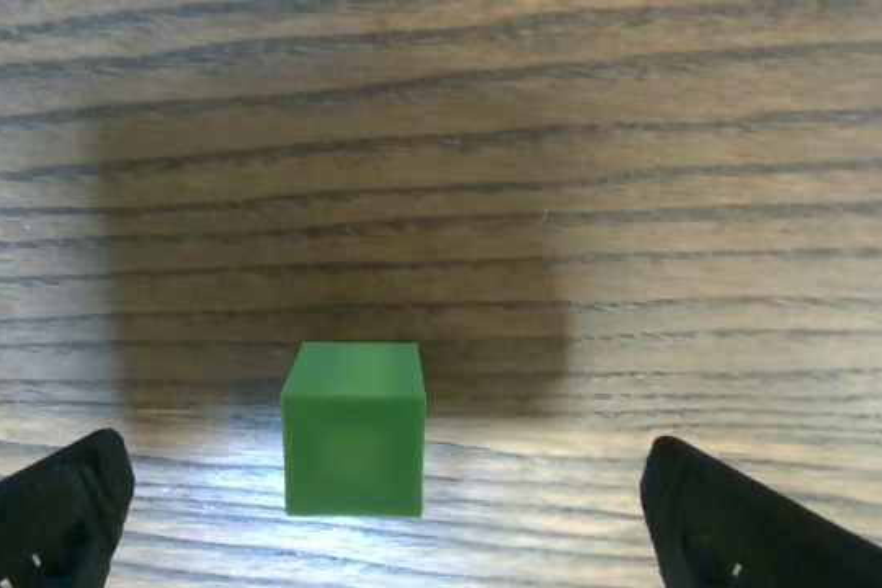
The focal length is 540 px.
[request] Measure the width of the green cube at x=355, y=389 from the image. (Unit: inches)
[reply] 1
